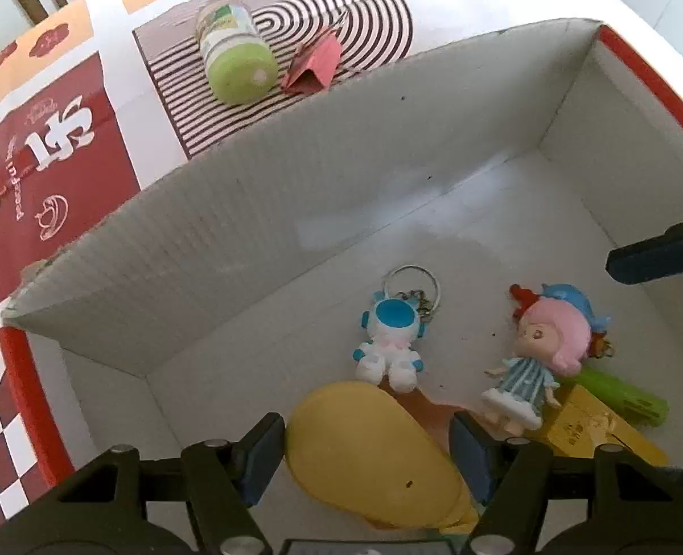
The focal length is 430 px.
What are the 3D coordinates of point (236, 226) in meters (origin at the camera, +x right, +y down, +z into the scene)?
(-0.039, -0.019, 0.155)

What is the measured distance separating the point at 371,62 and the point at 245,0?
0.151m

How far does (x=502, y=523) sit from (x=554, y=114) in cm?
23.1

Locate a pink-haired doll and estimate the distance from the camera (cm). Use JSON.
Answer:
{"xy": [537, 362], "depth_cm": 16.2}

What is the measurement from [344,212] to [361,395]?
0.087 m

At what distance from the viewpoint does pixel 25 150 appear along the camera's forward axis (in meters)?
0.264

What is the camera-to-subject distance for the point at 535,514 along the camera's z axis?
0.202ft

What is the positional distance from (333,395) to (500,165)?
0.586 feet

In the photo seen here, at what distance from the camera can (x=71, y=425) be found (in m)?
0.107

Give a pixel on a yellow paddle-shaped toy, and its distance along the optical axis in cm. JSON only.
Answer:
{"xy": [372, 453], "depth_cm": 13.4}

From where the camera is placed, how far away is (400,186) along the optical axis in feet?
0.659

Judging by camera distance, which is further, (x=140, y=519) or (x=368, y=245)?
(x=368, y=245)

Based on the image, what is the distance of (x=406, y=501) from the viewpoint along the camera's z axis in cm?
12.9

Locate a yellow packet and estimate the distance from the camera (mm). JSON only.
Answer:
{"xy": [595, 430], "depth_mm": 157}

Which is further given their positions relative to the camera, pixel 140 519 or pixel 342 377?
pixel 342 377

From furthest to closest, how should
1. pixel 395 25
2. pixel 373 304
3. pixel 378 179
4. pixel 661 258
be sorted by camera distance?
pixel 395 25
pixel 373 304
pixel 378 179
pixel 661 258

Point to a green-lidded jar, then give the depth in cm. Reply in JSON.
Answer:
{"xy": [232, 55], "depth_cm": 23.6}

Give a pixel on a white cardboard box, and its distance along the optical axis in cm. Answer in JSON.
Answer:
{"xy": [316, 212], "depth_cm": 18.0}

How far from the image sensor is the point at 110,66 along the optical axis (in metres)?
0.302

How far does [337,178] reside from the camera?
167 millimetres

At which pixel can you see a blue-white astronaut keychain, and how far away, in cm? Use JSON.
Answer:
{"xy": [390, 341], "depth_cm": 18.3}

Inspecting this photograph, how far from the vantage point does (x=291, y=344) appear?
0.208 m

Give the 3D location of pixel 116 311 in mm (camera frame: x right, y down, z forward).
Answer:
(-86, 11, 146)
